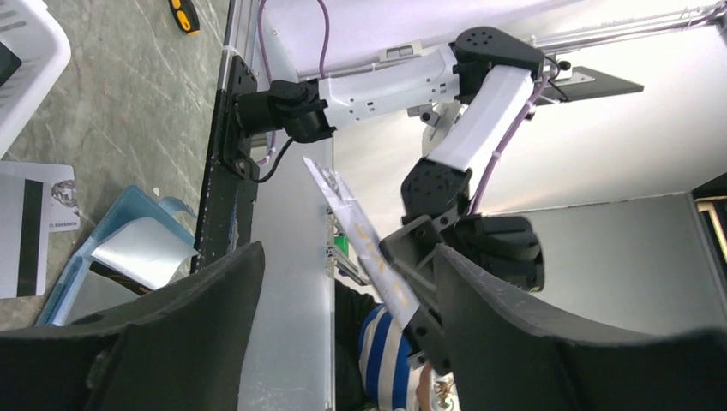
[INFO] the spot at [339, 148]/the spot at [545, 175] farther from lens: The spot at [545, 175]
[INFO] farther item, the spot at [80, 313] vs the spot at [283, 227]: The spot at [283, 227]
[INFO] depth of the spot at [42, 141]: 28.7 cm
